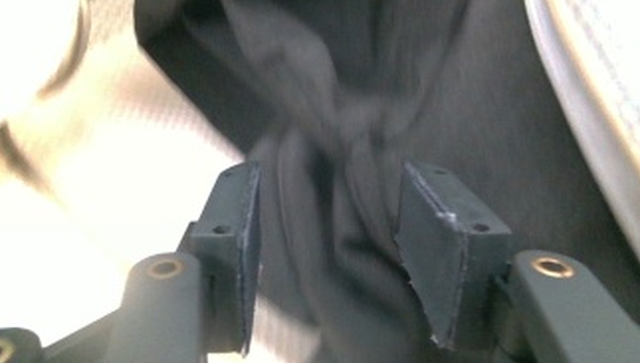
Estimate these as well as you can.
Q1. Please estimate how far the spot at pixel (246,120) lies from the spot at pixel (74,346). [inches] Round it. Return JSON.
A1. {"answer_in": 7}

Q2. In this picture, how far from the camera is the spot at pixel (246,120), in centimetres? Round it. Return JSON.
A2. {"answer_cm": 23}

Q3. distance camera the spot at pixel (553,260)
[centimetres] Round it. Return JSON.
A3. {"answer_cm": 8}

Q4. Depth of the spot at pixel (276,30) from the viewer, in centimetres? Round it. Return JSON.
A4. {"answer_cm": 23}

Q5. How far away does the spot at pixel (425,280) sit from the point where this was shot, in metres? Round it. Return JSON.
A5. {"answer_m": 0.10}

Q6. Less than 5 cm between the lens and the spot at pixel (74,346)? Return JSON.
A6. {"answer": false}

